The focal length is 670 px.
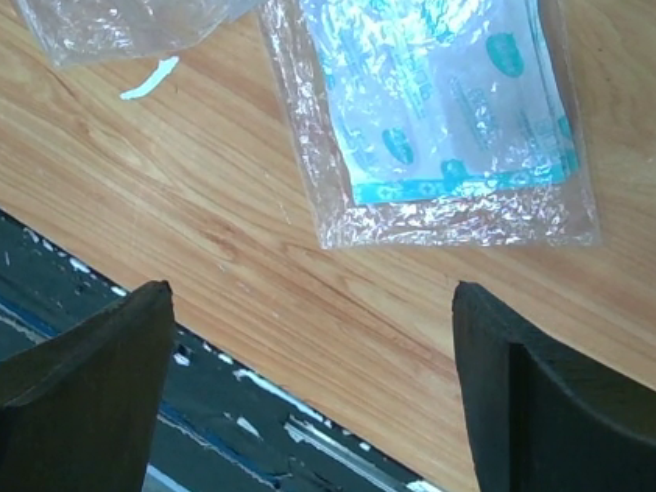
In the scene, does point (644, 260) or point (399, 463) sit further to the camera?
point (399, 463)

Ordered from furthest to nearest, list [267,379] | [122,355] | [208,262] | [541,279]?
1. [267,379]
2. [208,262]
3. [541,279]
4. [122,355]

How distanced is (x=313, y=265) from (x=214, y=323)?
0.218ft

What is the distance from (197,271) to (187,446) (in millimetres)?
118

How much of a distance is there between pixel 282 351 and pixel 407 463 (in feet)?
0.227

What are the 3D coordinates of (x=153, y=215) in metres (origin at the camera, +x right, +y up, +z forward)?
(-0.069, 0.012, 0.267)

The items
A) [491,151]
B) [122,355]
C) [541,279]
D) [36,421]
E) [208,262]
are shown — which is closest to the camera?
[36,421]

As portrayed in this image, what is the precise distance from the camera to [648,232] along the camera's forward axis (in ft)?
0.588

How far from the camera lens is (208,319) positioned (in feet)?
0.945

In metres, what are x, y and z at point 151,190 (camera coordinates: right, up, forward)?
(-0.068, 0.022, 0.260)

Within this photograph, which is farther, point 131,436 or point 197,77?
point 197,77

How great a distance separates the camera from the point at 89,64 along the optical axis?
23.8cm

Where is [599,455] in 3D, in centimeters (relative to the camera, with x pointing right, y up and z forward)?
(2.7, -2.1, 6.7)

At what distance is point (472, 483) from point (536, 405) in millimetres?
197

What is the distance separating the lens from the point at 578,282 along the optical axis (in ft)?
0.649

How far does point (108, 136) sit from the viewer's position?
0.254 m

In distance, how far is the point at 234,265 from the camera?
262 millimetres

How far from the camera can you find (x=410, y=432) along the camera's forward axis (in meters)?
0.268

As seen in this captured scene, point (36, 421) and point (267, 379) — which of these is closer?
point (36, 421)

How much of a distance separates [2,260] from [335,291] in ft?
0.627

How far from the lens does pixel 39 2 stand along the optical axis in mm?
218

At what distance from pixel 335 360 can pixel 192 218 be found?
78 mm

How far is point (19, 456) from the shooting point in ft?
0.260
